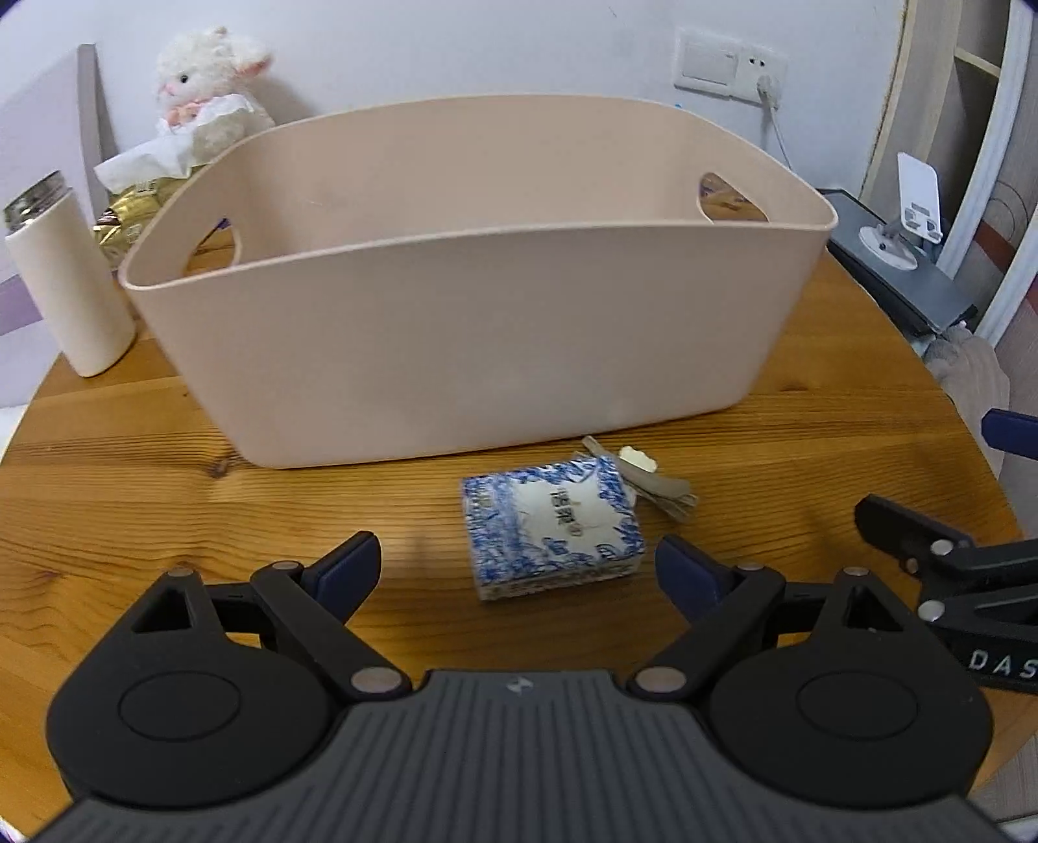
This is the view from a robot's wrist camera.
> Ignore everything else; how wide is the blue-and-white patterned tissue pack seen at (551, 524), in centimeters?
6.4 centimeters
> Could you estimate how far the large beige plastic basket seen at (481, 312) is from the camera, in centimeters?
14.9 centimeters
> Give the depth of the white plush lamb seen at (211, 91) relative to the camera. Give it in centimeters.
35.0 centimeters
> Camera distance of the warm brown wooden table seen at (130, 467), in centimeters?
21.4 centimeters
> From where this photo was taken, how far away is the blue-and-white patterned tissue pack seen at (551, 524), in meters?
0.178 meters
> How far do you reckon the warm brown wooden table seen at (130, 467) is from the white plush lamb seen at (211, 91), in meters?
0.423 meters
